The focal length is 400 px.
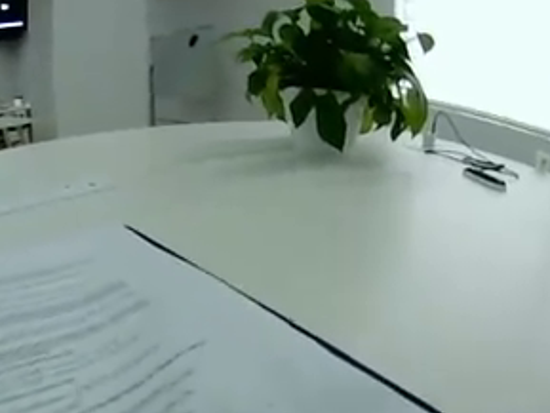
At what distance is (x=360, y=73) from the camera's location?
611 mm

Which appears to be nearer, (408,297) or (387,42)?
(408,297)

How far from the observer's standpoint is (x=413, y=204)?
1.633 ft

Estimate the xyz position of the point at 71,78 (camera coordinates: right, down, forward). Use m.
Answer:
(-1.316, -0.933, 2.388)

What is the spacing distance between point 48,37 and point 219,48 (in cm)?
131.8

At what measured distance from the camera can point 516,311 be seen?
0.255m

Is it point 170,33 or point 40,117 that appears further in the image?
point 170,33

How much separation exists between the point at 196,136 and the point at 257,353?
84.9cm

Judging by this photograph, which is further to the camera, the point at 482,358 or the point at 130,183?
the point at 130,183

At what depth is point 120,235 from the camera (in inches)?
11.62

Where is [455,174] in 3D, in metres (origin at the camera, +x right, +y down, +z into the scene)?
(0.392, -0.085, 0.808)

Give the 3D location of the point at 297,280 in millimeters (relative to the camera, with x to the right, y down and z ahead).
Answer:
(16, 49, 264)

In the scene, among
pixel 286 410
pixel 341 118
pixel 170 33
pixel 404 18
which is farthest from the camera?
pixel 170 33

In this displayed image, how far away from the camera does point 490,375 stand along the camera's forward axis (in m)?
0.181

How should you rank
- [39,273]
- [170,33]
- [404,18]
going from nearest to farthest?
[39,273] → [404,18] → [170,33]

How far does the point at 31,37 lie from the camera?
96.92 inches

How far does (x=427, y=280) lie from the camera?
286 mm

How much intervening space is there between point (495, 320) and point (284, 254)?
0.543 feet

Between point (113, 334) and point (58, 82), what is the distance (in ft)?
8.818

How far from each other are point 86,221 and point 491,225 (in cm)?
47.1

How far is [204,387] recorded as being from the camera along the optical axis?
144 millimetres

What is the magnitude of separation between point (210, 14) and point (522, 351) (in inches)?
138.45

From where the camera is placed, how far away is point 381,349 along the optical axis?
19.8 cm
